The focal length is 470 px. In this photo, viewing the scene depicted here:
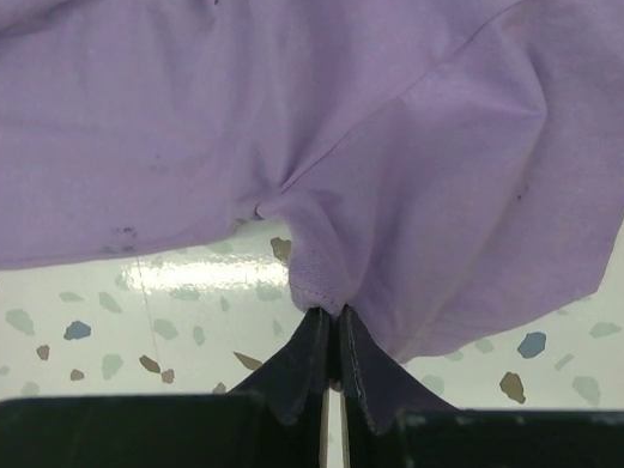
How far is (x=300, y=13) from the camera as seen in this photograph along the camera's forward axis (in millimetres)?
209

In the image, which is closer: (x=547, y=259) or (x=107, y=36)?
(x=547, y=259)

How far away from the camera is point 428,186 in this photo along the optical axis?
0.693 feet

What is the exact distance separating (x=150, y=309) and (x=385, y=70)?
0.584ft

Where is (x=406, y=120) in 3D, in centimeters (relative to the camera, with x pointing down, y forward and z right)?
(-5.1, 21.2, 4.2)

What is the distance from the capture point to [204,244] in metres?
0.25

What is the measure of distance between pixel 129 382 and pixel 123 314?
1.74 inches

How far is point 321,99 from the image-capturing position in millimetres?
217

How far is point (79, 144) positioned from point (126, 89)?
0.130 feet

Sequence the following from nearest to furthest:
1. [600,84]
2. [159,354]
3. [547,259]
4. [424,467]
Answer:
[424,467]
[600,84]
[547,259]
[159,354]

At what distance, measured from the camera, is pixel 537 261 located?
21.6cm

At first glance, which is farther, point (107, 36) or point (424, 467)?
point (107, 36)

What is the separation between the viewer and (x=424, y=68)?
20.8cm

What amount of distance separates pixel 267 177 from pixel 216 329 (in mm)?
92

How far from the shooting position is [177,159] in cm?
24.2

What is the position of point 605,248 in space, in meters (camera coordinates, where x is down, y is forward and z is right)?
(0.007, 0.211, 0.137)

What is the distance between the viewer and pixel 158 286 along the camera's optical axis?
26.3 cm

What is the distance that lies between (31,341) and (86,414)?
0.30 m

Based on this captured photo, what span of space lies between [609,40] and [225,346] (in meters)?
0.23

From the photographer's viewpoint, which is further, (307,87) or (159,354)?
(159,354)

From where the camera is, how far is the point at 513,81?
199 mm

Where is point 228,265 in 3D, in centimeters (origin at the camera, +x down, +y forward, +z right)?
(1.7, 25.2, -4.4)

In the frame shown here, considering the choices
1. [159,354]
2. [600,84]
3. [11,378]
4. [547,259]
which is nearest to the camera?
[600,84]
